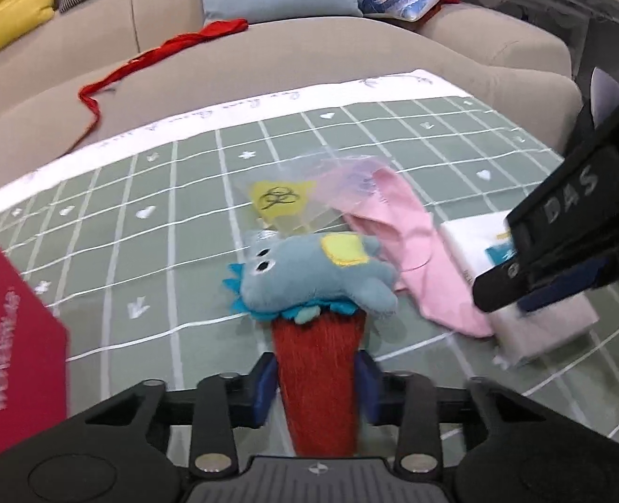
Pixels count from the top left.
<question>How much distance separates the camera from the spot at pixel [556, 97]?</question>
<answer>~57.3 cm.</answer>
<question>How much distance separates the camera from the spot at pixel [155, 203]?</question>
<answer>~26.6 cm.</answer>
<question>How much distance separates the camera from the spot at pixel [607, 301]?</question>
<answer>~17.1 cm.</answer>
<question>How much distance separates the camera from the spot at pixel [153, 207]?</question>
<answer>~26.2 cm.</answer>
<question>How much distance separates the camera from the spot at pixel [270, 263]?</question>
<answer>~15.4 cm.</answer>
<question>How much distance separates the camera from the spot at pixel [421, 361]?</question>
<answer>~16.0 cm.</answer>
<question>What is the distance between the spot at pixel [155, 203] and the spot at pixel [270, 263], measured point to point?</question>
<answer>~16.2 cm.</answer>
